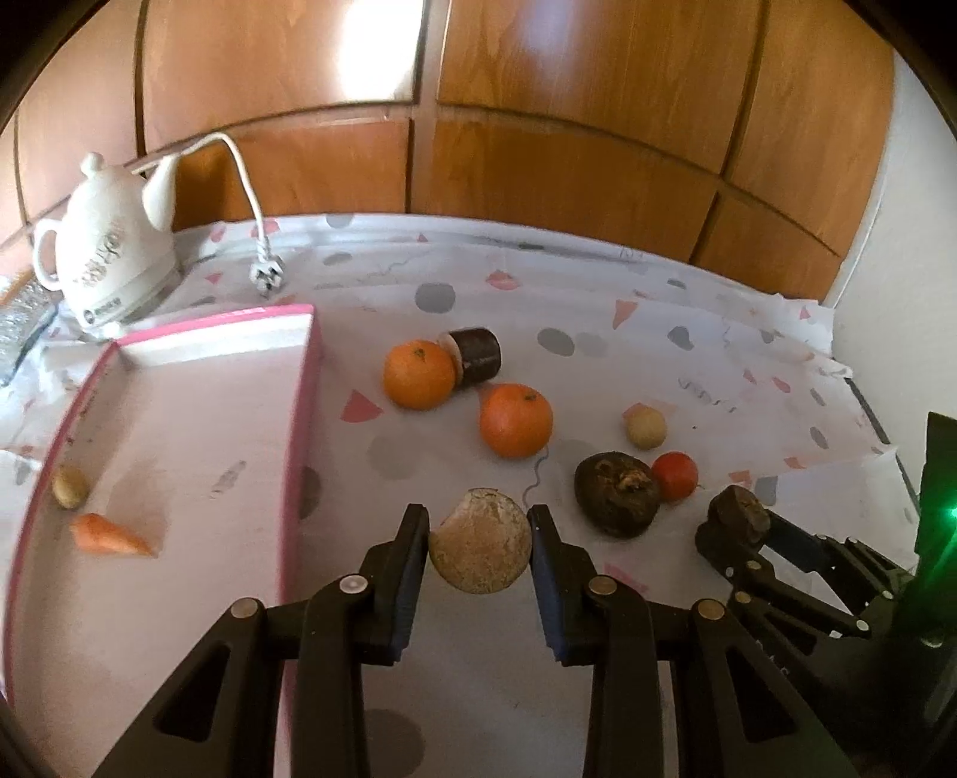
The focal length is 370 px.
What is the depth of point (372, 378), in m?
0.219
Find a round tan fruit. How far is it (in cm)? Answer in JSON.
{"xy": [480, 542], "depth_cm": 9.9}
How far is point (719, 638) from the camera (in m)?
0.053
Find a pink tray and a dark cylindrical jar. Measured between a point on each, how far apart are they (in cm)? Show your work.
Pink tray: at (302, 419), depth: about 17.3 cm
Dark cylindrical jar: at (476, 355), depth: about 21.0 cm
Difference across the image: about 9.6 cm
Depth difference = 21.0 - 17.3 = 3.7 cm
Total distance = sqrt(difference across the image^2 + depth difference^2) = sqrt(9.6^2 + 3.7^2) = 10.3 cm
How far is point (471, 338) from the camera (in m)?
0.213
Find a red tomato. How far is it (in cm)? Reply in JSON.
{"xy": [674, 476], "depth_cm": 18.2}
